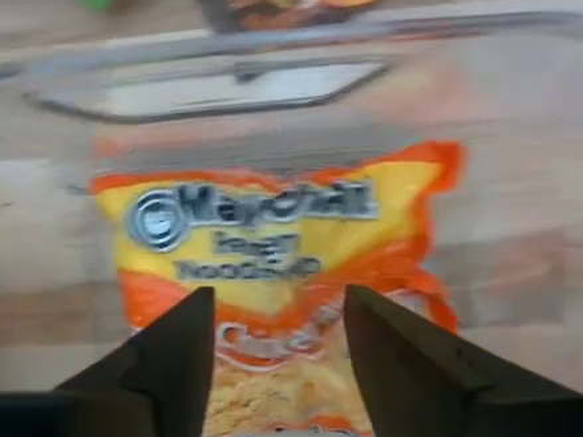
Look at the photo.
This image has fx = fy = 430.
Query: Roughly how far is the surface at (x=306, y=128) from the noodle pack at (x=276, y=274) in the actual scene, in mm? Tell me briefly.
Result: ~70 millimeters
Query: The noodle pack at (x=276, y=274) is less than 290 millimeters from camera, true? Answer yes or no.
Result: Yes
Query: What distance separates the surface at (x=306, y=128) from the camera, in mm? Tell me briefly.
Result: Estimated at 182 millimeters.
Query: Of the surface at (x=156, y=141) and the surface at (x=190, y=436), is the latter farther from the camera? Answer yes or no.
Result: No
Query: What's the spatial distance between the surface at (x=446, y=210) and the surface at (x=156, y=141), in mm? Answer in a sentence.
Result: It comes to 126 millimeters.
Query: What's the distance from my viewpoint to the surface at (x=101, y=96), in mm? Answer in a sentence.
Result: It's about 178 millimeters away.
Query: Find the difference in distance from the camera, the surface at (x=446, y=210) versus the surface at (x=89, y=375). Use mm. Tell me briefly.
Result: 127 millimeters.
